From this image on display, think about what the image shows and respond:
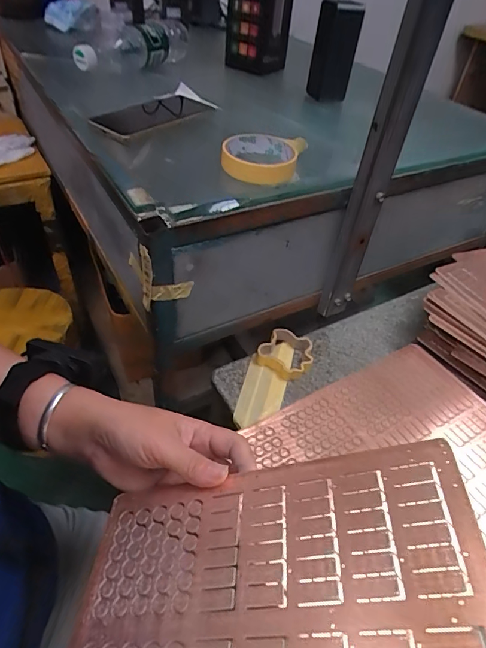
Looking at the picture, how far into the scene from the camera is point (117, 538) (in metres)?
0.30

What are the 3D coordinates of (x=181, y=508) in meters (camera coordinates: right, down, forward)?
(-0.043, 0.129, 0.294)

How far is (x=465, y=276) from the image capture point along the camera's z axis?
0.59 metres

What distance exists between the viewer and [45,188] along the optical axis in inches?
32.81

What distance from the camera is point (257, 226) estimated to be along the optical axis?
456mm

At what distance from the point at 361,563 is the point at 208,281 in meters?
0.32

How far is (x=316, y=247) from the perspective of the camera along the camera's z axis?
532 millimetres

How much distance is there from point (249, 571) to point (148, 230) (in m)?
0.30

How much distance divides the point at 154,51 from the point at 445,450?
74.2 cm

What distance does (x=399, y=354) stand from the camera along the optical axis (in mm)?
574

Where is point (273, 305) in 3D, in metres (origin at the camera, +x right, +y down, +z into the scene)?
(0.041, -0.024, 0.561)

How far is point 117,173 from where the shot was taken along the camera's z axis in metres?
0.44

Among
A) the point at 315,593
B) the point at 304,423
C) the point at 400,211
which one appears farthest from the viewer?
the point at 400,211

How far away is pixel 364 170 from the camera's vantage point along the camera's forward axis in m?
0.47

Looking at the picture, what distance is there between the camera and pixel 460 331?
1.833 feet

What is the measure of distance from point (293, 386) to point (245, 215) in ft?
0.81

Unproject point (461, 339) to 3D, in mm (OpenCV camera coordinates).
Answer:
(293, 20, 563)

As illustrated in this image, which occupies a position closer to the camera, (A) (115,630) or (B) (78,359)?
(A) (115,630)

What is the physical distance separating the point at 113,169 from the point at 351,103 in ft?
1.41

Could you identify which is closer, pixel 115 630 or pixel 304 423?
pixel 115 630

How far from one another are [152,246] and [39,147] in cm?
62.0

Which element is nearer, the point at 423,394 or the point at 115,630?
the point at 115,630

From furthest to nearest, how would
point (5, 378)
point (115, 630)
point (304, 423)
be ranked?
point (304, 423) > point (5, 378) > point (115, 630)
